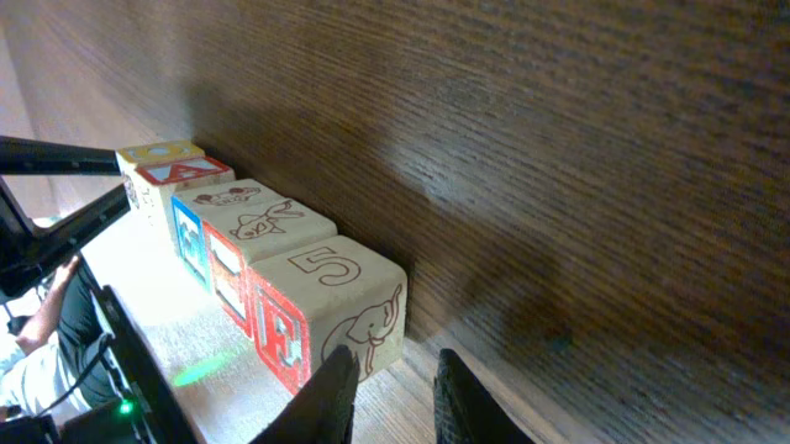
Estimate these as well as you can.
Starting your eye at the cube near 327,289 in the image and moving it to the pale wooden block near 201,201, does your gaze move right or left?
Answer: left
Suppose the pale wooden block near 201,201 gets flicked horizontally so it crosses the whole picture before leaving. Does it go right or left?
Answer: right
